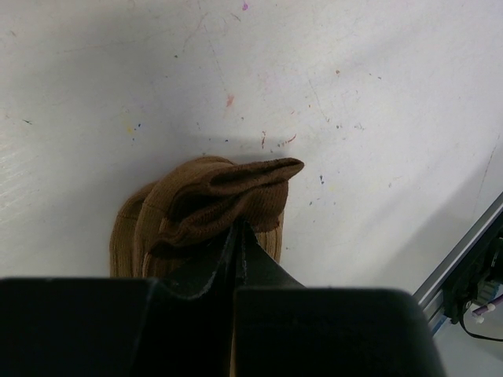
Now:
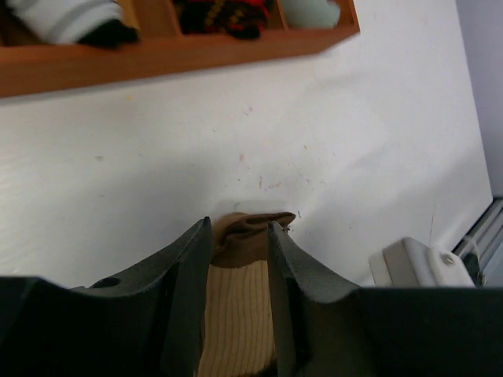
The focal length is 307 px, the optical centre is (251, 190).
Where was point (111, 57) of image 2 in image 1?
out of view
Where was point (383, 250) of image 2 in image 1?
moved
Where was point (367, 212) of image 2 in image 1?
[414, 161]
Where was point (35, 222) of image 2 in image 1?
out of view
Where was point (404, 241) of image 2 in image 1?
moved
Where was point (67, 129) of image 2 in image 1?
out of view
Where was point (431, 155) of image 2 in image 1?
out of view
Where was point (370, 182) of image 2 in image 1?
[425, 118]
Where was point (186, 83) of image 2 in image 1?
out of view
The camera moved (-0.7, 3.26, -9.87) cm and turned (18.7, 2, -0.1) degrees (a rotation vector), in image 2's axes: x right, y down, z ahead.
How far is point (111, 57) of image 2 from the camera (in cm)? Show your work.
Match in image 1: out of view, so can't triangulate
Depth by eye ~ 15.4 cm
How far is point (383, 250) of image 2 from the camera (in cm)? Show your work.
Match in image 1: it moved, so can't triangulate
Depth by eye ~ 14.7 cm
